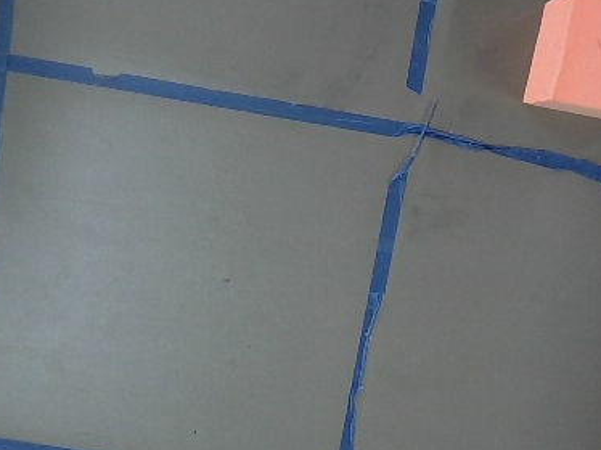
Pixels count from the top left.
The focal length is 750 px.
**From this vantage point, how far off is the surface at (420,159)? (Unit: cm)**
44.8 centimeters

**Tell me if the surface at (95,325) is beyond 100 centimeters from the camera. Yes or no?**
no

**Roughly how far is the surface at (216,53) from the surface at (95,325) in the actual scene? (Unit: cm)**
18.3 centimeters

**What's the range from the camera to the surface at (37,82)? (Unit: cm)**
45.7 centimeters

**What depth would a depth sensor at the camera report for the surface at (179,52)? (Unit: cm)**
44.9 centimeters

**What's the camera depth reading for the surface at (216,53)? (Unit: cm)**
44.8 centimeters

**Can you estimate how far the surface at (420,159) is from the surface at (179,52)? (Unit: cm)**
15.7 centimeters

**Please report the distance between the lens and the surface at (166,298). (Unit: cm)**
47.1 centimeters

